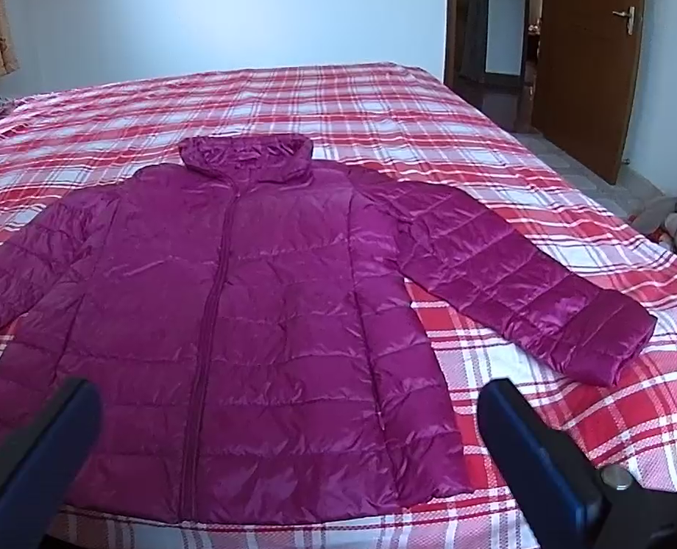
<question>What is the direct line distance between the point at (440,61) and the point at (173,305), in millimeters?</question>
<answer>roughly 2593mm</answer>
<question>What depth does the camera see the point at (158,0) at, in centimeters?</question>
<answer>I'd say 205.0cm.</answer>
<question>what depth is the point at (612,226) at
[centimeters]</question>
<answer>Roughly 60.2cm.</answer>
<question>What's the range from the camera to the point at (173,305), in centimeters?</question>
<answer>Maybe 43.2cm.</answer>
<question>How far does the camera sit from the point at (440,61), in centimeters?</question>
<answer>250.4cm from the camera.</answer>
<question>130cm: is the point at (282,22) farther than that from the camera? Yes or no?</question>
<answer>yes</answer>
